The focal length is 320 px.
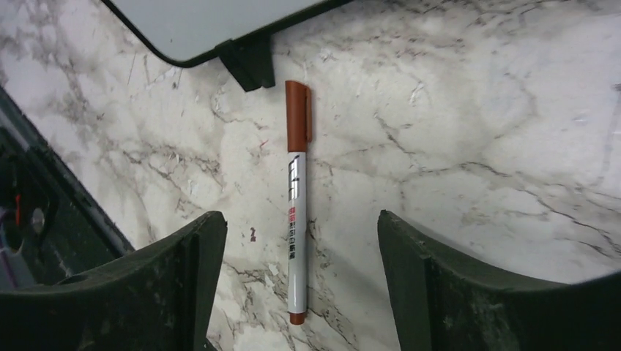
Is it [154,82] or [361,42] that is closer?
[361,42]

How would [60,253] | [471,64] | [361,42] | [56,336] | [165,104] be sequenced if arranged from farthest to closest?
[60,253]
[165,104]
[361,42]
[471,64]
[56,336]

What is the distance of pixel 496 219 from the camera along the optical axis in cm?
13.8

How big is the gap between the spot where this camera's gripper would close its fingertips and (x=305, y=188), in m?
0.038

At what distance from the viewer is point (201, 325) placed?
0.119 meters

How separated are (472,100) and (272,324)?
17.1 cm

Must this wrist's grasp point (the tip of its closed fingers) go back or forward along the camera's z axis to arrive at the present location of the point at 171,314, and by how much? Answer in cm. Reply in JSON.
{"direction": "back", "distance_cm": 5.5}

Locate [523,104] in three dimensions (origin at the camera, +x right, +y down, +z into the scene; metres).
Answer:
(0.089, -0.031, 0.133)

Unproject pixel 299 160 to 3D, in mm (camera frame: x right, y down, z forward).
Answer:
(-7, -10, 183)

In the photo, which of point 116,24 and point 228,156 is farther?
point 116,24

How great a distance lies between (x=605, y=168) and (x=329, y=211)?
12.1 cm

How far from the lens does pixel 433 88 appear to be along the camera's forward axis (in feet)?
0.499

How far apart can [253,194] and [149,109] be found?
0.442 feet

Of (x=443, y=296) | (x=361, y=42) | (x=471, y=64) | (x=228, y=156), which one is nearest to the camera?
(x=443, y=296)

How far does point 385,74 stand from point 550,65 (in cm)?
7.0

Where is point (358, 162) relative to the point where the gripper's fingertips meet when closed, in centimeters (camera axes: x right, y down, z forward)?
(3.0, -2.7, 2.3)

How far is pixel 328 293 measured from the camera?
18.1 cm

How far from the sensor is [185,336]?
0.105 metres

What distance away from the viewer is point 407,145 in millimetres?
158

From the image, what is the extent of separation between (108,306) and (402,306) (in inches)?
3.58

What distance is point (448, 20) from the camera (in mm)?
148

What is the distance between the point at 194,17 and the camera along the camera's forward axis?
17.7cm

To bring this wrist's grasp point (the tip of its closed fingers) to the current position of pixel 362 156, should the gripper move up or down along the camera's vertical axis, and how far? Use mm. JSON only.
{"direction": "up", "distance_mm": 30}

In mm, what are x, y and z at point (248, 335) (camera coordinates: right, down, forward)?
(-43, 106, 212)

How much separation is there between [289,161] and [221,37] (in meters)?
0.082

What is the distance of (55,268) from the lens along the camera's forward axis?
35.2cm

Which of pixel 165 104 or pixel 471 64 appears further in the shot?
pixel 165 104
